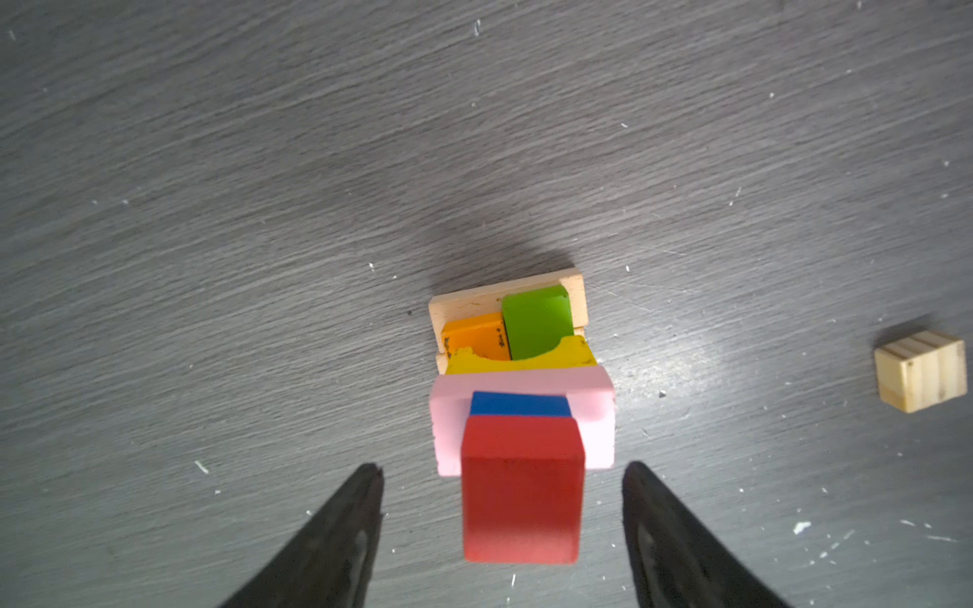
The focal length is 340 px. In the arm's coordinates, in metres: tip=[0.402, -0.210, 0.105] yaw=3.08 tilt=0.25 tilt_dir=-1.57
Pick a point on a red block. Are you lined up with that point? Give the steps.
Red block: pixel (521, 489)
Going straight down, the gripper lands at: (493, 489)
Offset right in the picture ~ 0.007 m
Offset up in the picture ~ 0.008 m
Picture right, in the arm's axes = (cos(yaw), sin(yaw)) = (cos(3.08), sin(3.08)) = (-0.998, 0.062)
Picture up, in the arm's axes = (-sin(yaw), cos(yaw)) = (-0.062, -0.998)
Move = offset right * picture right + offset up * picture up = 0.007 * (-0.998, 0.062) + 0.008 * (-0.062, -0.998) = (-0.007, -0.008) m
Target = tip + move = (0.402, -0.210) + (-0.007, -0.008) = (0.395, -0.218) m
Length of the move = sqrt((-0.007)**2 + (-0.008)**2) = 0.011 m
Lined up (within 0.02 m)? 0.011 < 0.02, so yes
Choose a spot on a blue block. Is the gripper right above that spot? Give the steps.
Blue block: pixel (520, 404)
Going straight down, the gripper lands at: (493, 489)
Offset right in the picture ~ 0.008 m
Offset up in the picture ~ 0.018 m
Picture right, in the arm's axes = (cos(yaw), sin(yaw)) = (cos(3.08), sin(3.08)) = (-0.998, 0.062)
Picture up, in the arm's axes = (-sin(yaw), cos(yaw)) = (-0.062, -0.998)
Move = offset right * picture right + offset up * picture up = 0.008 * (-0.998, 0.062) + 0.018 * (-0.062, -0.998) = (-0.009, -0.017) m
Target = tip + move = (0.402, -0.210) + (-0.009, -0.017) = (0.393, -0.227) m
Length of the move = sqrt((-0.009)**2 + (-0.017)**2) = 0.019 m
Lined up (within 0.02 m)? 0.019 < 0.02, so yes
